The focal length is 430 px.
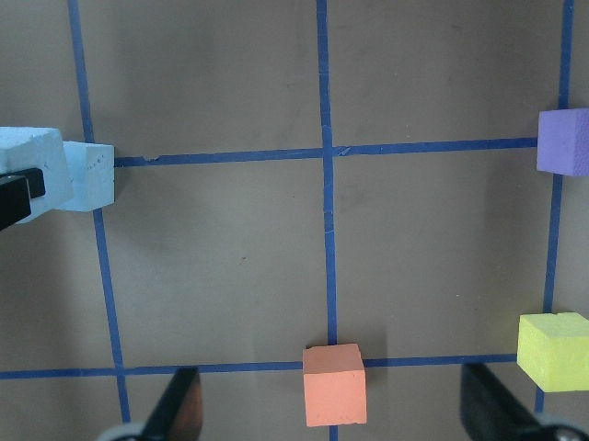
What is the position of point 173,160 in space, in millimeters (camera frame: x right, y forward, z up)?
(-127, 443, 62)

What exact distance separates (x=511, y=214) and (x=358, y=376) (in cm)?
23.0

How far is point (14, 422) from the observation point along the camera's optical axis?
50.6 cm

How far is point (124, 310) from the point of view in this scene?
1.561 ft

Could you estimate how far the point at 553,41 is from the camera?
1.355 ft

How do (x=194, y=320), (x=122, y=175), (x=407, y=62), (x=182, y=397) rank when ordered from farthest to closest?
(x=194, y=320), (x=122, y=175), (x=407, y=62), (x=182, y=397)

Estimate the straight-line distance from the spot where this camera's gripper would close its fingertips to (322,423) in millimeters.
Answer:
311

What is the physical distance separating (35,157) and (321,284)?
29.2cm

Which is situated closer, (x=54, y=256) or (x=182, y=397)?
(x=182, y=397)

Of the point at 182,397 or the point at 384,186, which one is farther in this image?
the point at 384,186

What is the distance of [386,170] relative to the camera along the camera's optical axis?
440mm

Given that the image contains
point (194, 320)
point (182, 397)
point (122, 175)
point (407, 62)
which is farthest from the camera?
point (194, 320)

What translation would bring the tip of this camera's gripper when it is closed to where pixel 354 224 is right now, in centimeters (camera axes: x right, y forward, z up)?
(5.0, 29.2, 5.3)

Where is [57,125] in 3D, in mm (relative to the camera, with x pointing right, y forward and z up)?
(-245, 437, 98)

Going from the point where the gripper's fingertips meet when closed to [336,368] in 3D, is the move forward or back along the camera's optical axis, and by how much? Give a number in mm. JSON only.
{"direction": "forward", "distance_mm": 269}

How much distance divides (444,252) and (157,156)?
31.8 centimetres

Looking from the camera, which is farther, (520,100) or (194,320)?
(194,320)

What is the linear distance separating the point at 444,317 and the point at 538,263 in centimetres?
11.5

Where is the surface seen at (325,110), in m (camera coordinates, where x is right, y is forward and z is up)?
(0.029, 0.430, 0.111)

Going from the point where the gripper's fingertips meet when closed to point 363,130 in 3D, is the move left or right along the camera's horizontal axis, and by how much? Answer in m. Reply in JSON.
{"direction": "right", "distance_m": 0.057}

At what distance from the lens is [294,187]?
44.6 cm

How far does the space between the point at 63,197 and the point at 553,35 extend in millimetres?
477

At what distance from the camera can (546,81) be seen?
0.42 meters

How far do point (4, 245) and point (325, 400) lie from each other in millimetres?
380

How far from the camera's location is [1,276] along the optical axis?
1.542 feet

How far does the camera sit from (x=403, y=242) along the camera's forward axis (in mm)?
455

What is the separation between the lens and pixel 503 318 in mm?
470
